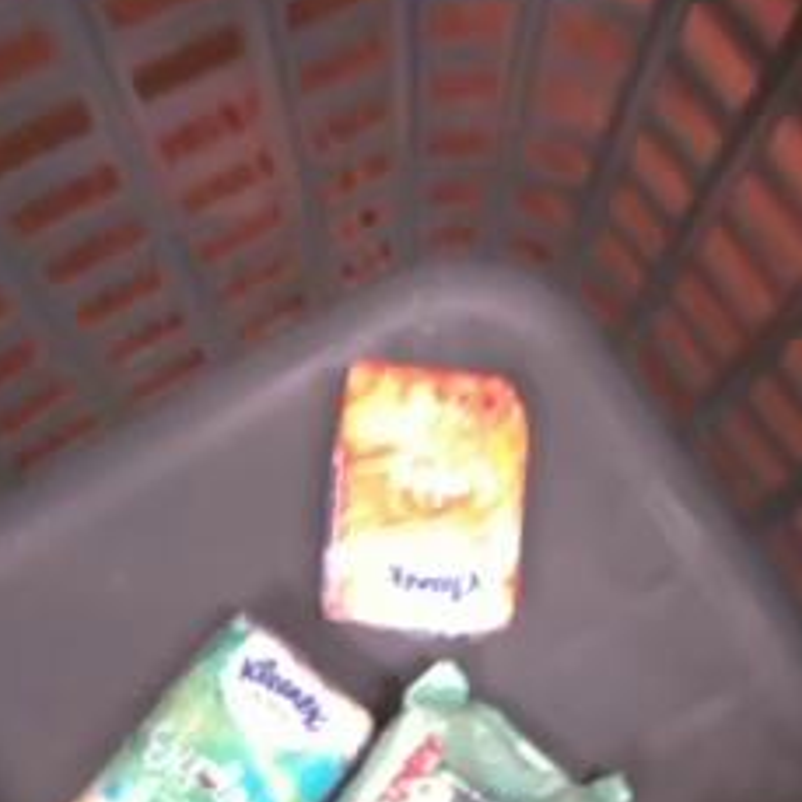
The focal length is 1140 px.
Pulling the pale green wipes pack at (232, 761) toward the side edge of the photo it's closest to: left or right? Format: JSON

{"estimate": "left"}

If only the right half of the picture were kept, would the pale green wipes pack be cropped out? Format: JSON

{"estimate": "yes"}

